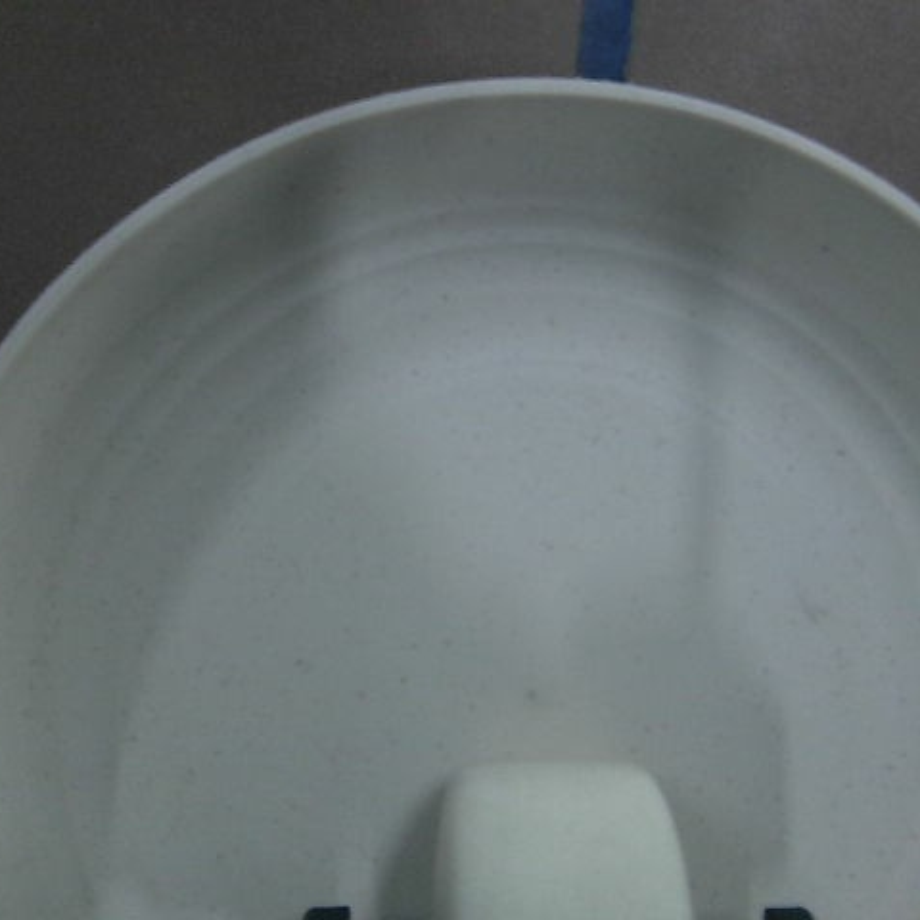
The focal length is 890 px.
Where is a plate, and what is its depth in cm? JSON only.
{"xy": [512, 478], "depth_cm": 16.4}
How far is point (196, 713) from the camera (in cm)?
16.1
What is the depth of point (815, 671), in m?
0.17
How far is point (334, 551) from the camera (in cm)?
16.2
